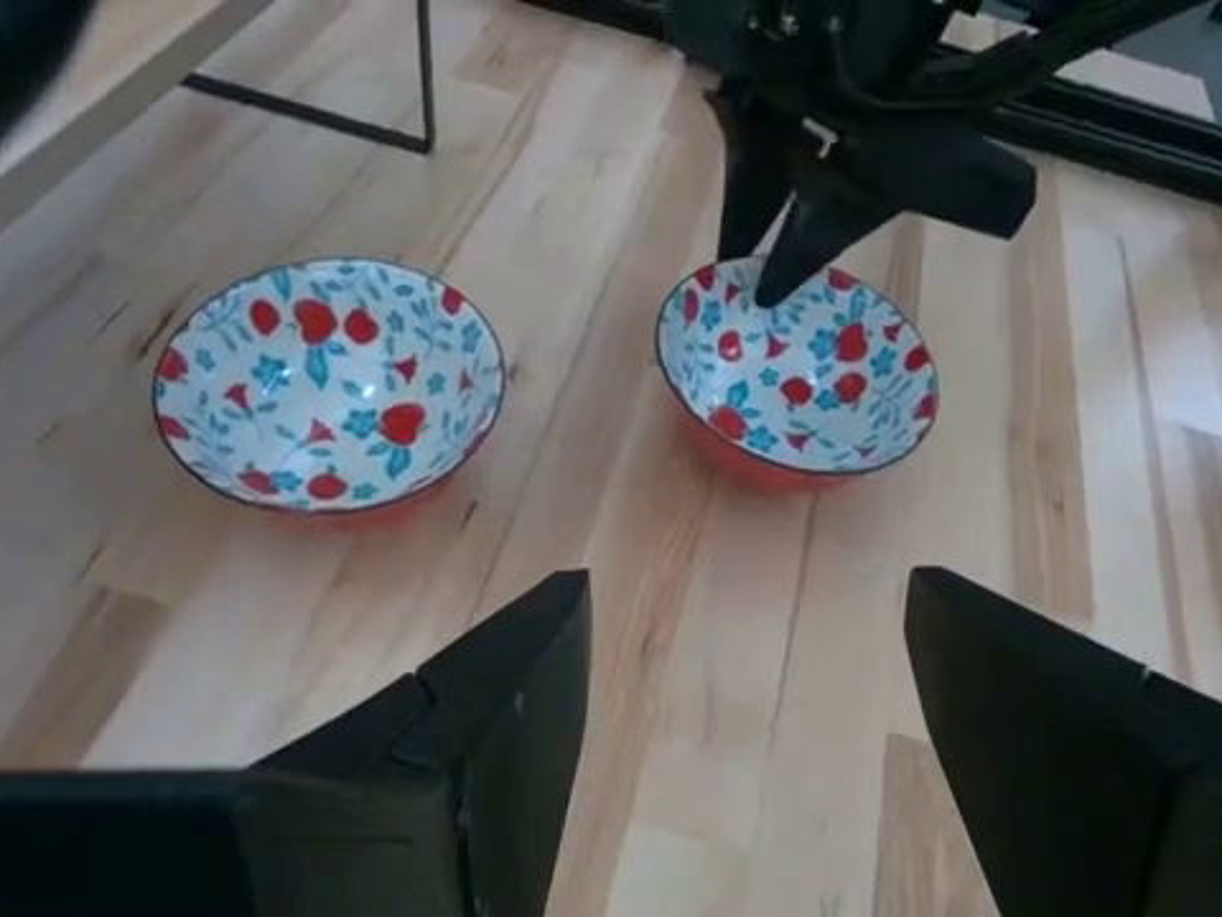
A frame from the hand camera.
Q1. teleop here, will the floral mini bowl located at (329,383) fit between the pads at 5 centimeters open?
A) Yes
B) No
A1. B)

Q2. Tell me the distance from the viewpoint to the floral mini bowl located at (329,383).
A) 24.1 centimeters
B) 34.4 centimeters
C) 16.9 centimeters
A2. B)

